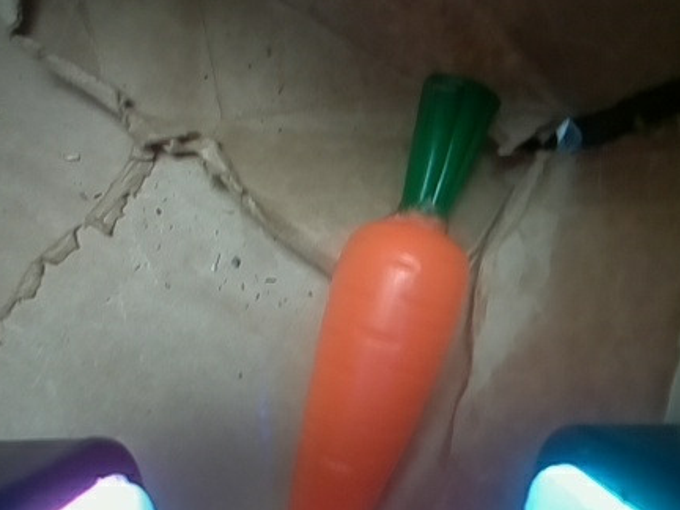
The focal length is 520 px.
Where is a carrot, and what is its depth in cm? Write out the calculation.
Pixel: (399, 285)
Endpoints: (319, 336), (442, 366)
Size in the image = √((442 − 319)² + (366 − 336)²) = 127 px
Real size ≈ 2.8 cm
Depth = focal length × real size / size in the image = 520 × 2.8 / 127 = 11.5 cm
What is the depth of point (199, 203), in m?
0.13
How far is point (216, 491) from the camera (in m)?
0.12
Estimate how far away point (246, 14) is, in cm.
13.9
